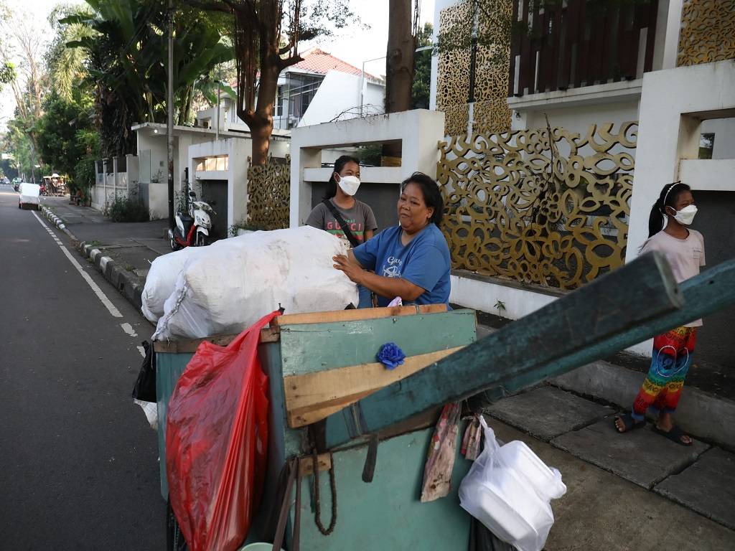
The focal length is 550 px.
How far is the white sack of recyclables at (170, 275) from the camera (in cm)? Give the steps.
Endpoints: (203, 246), (153, 324)
True size ≈ 40.0 cm
Size in the image = √((203 - 153)² + (324 - 246)²) = 93 px
Distance from the camera = focal length · true size / size in the image = 550 · 40.0 / 93 = 236.6 cm
